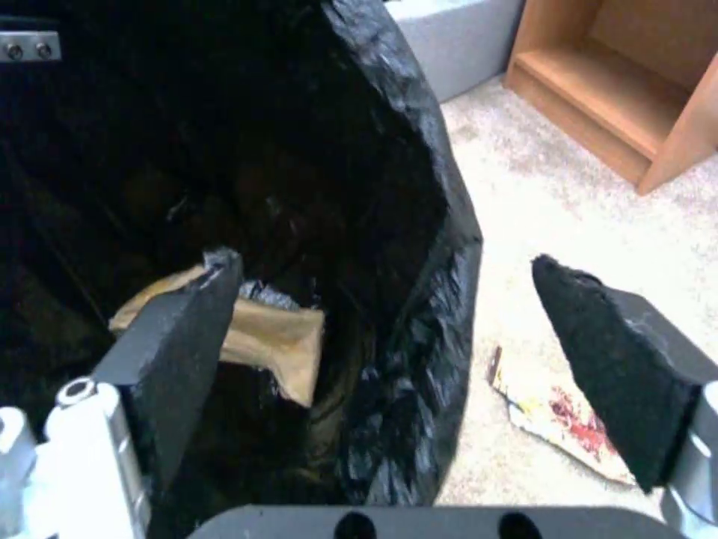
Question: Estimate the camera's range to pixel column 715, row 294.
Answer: Pixel column 715, row 294 appears at a camera distance of 23.3 inches.

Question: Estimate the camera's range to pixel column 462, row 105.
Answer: Pixel column 462, row 105 appears at a camera distance of 34.7 inches.

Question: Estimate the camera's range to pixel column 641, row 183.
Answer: Pixel column 641, row 183 appears at a camera distance of 28.8 inches.

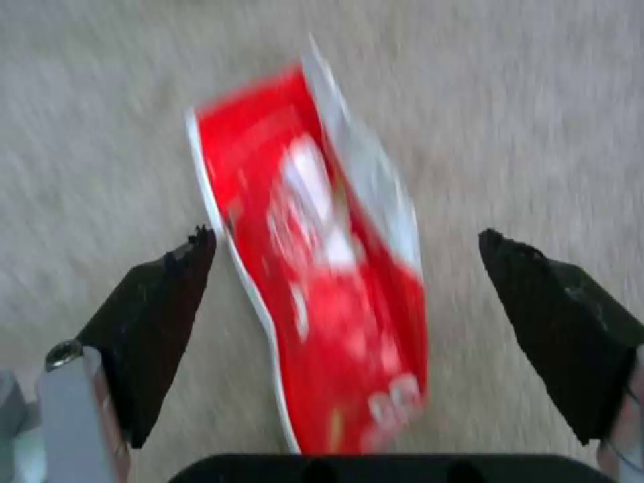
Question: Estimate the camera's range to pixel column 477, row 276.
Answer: Pixel column 477, row 276 appears at a camera distance of 6.8 inches.

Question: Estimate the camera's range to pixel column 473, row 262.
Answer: Pixel column 473, row 262 appears at a camera distance of 6.9 inches.

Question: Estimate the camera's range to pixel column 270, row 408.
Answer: Pixel column 270, row 408 appears at a camera distance of 5.7 inches.

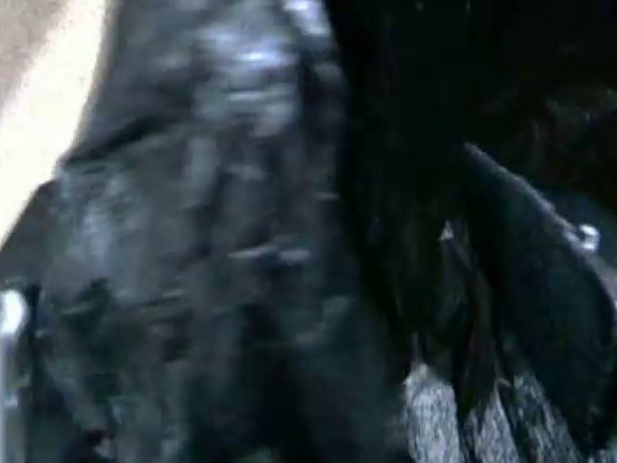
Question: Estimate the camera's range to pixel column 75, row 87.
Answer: Pixel column 75, row 87 appears at a camera distance of 15.1 inches.

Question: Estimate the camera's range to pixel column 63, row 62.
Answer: Pixel column 63, row 62 appears at a camera distance of 15.3 inches.

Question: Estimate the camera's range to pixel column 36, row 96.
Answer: Pixel column 36, row 96 appears at a camera distance of 15.0 inches.

